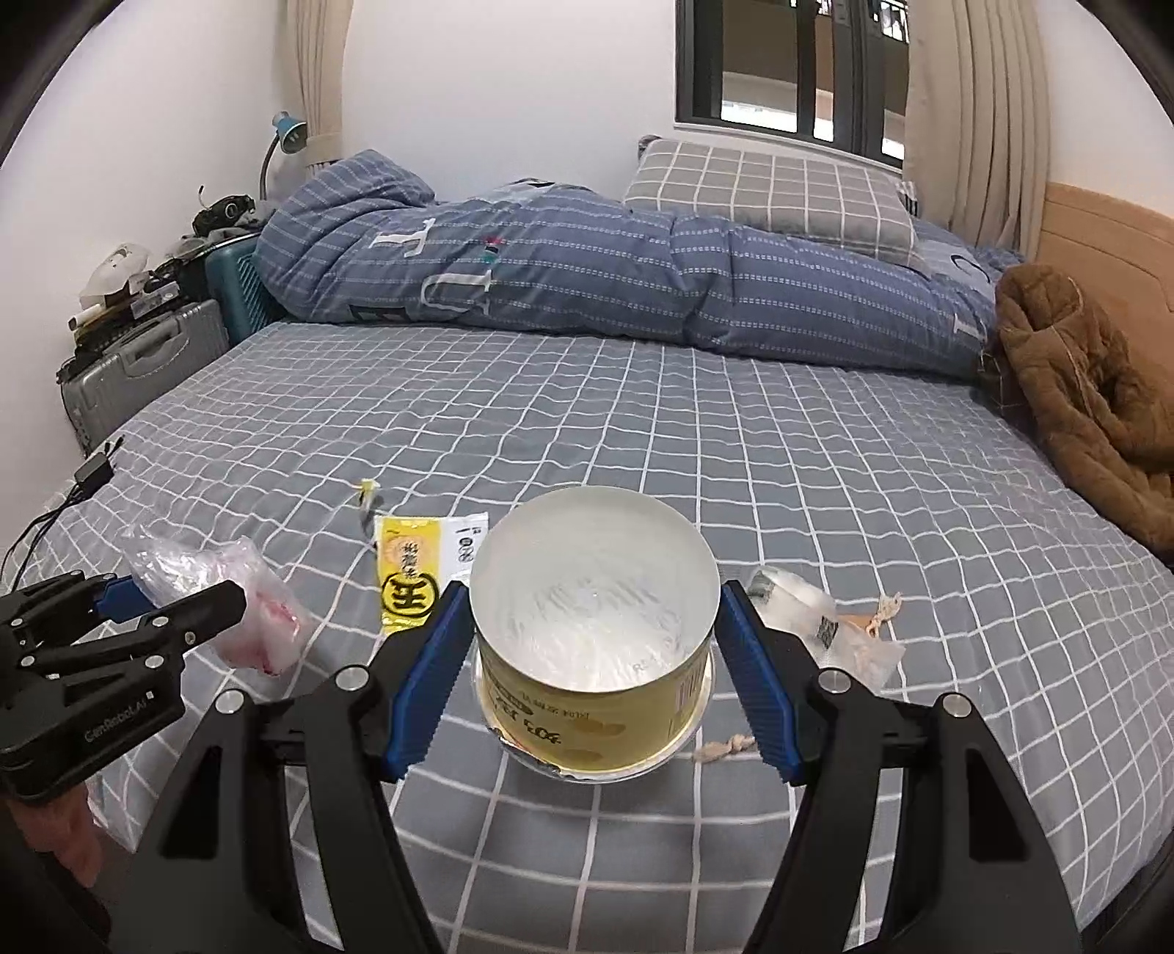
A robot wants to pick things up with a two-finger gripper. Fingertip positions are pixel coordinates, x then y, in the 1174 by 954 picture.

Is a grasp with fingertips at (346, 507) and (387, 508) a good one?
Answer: Yes

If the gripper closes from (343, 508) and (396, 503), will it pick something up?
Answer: Yes

